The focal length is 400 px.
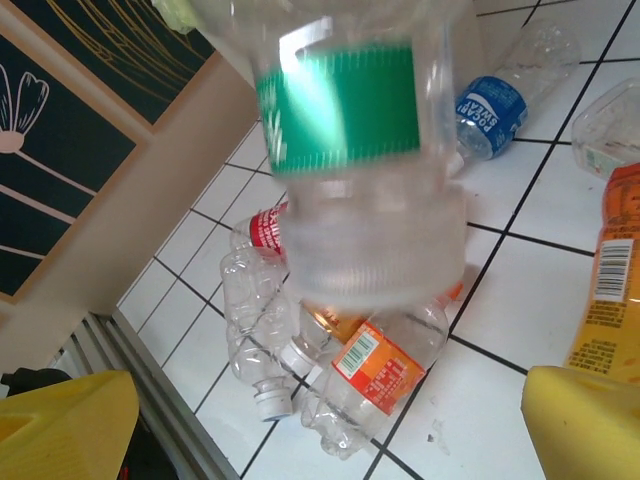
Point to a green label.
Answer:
(340, 131)

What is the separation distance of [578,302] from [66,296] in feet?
2.34

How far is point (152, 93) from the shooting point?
665 millimetres

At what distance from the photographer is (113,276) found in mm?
693

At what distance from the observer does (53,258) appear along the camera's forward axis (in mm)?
628

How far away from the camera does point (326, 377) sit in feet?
0.99

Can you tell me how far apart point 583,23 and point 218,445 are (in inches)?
22.23

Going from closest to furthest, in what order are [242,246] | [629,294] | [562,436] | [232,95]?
1. [562,436]
2. [629,294]
3. [242,246]
4. [232,95]

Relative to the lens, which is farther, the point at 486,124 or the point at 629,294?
the point at 486,124

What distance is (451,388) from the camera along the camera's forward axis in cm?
29.1

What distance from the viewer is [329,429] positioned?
273mm

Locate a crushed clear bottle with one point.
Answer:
(255, 331)

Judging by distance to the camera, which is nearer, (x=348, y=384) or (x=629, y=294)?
(x=629, y=294)

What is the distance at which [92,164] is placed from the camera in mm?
631

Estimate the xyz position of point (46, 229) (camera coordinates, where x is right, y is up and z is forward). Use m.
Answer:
(-0.427, 0.023, 0.611)

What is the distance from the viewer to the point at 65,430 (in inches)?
2.72

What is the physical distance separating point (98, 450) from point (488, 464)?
0.25 meters

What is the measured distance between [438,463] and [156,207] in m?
0.62

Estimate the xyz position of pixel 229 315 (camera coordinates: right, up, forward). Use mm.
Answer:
(-85, -67, 373)
